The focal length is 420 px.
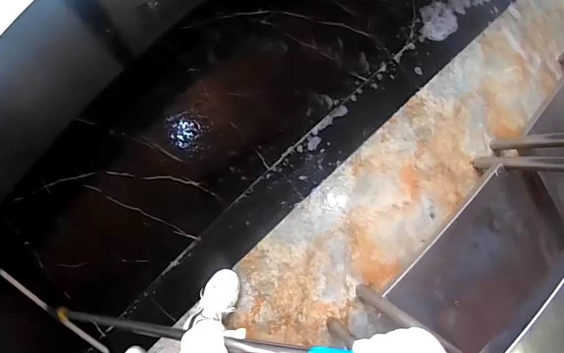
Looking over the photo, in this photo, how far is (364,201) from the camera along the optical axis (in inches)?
55.60

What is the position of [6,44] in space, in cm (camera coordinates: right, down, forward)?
(-39.1, -22.1, 49.9)

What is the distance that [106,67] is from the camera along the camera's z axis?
976 millimetres

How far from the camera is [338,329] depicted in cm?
140.5

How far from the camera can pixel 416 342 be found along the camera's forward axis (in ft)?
1.226

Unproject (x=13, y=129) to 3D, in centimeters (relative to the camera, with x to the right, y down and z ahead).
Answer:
(-55.2, -12.6, 74.4)

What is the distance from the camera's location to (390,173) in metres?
1.438

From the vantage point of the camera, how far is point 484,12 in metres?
1.542

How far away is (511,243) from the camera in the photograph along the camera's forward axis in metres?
1.361

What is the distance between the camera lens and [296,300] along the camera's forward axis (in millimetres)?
1391

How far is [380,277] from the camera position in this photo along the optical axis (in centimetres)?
147.0
